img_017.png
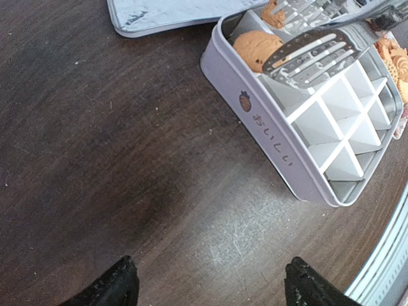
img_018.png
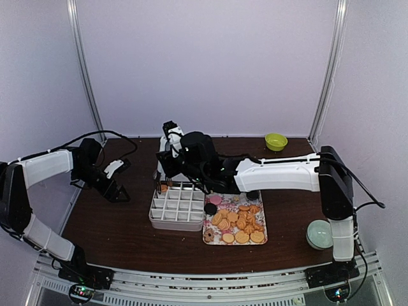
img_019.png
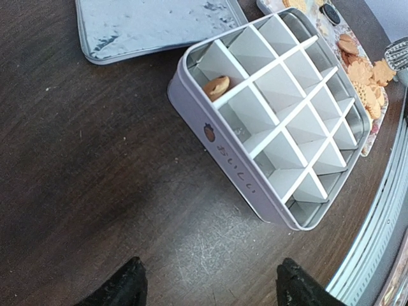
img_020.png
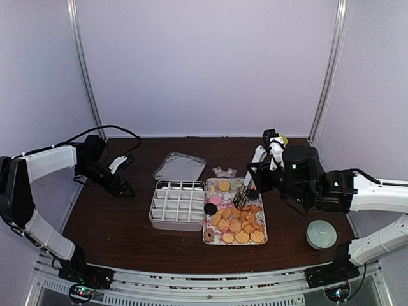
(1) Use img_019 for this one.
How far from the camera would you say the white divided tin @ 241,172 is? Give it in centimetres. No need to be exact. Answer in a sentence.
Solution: The range from the camera to the white divided tin @ 241,172 is 17 centimeters.
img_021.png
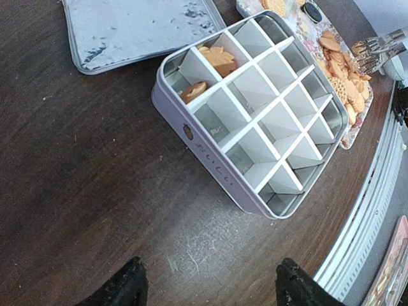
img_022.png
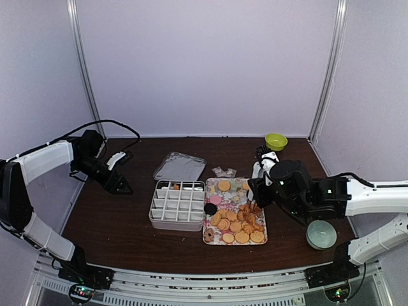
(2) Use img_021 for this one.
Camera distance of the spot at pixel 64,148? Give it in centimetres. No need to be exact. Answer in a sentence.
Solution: From where the picture was taken, the spot at pixel 64,148 is about 17 centimeters away.
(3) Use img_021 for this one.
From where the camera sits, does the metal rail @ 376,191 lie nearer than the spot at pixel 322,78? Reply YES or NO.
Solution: NO.
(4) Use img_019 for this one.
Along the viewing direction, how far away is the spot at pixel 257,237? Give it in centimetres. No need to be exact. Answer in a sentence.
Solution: Looking through the camera, the spot at pixel 257,237 is about 21 centimeters away.
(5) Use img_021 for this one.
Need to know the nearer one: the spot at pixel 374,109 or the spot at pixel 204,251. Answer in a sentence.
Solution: Of the spot at pixel 374,109 and the spot at pixel 204,251, the lower depth value goes to the spot at pixel 204,251.
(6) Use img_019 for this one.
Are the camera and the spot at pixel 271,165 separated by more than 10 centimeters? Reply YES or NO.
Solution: YES.
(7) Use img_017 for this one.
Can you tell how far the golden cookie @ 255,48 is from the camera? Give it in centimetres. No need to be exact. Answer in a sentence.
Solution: From the lens, the golden cookie @ 255,48 is about 14 centimeters away.
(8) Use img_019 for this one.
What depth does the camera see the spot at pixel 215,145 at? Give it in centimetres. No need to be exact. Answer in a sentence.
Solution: The estimated depth of the spot at pixel 215,145 from the camera is 18 centimeters.
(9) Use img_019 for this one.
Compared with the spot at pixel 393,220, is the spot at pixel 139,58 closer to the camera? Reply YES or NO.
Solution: YES.
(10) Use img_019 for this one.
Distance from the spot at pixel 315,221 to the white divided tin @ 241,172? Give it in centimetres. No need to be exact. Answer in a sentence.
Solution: The 3D distance between the white divided tin @ 241,172 and the spot at pixel 315,221 comes to 8 centimeters.
